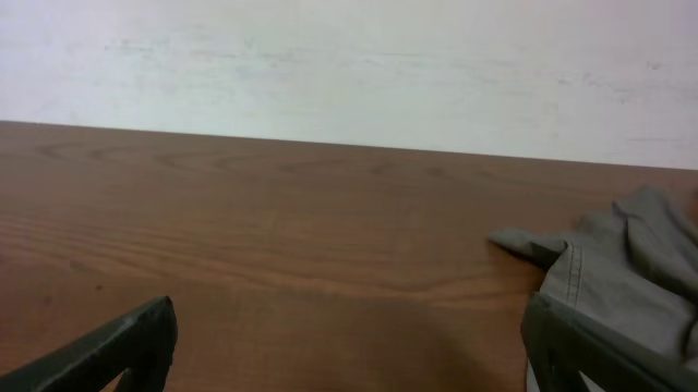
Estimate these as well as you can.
**Question:** If I wanted my jaws lined up with the grey garment at column 634, row 301, how far would I slide sideways (inches)?
**Answer:** right: 9.0

**Question:** Along the gripper's pointing direction, how far is the fingertip plane from the grey garment at column 634, row 301 (inches)? Number only.
**Answer:** 5.8

